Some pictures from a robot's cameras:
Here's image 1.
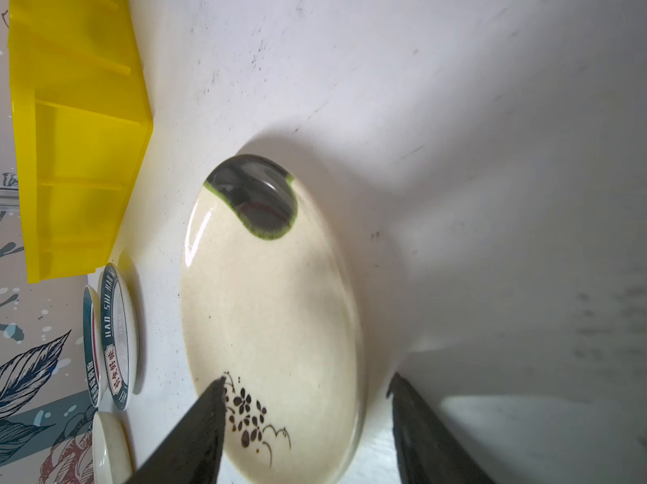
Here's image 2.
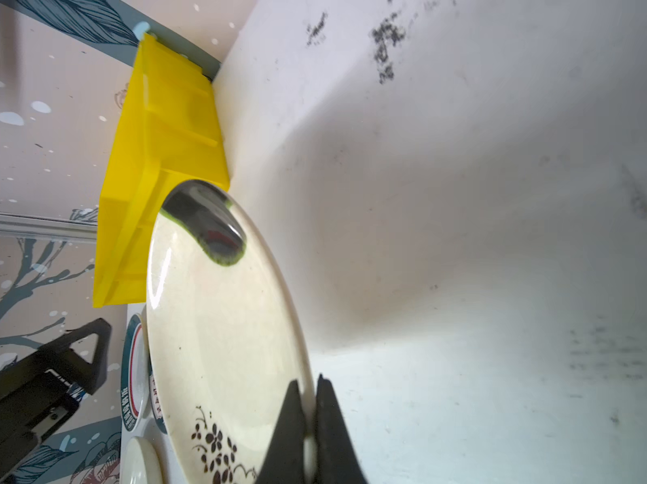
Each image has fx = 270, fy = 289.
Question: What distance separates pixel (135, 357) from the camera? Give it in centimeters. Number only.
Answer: 56.1

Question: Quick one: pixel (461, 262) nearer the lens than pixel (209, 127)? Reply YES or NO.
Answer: YES.

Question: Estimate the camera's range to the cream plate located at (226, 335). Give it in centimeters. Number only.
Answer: 14.2

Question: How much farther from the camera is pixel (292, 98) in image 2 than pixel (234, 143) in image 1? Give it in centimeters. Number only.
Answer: 10.5

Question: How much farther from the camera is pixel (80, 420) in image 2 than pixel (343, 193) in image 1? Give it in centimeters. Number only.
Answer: 51.6

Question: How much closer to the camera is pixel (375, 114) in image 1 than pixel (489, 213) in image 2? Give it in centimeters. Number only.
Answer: 4.2

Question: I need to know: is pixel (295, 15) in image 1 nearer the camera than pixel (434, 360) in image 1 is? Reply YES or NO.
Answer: NO.

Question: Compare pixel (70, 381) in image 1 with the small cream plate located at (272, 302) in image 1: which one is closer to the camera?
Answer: small cream plate located at (272, 302) in image 1

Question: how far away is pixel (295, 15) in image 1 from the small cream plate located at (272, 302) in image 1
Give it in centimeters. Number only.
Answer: 12.7

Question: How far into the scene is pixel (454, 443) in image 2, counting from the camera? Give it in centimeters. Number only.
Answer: 14.1

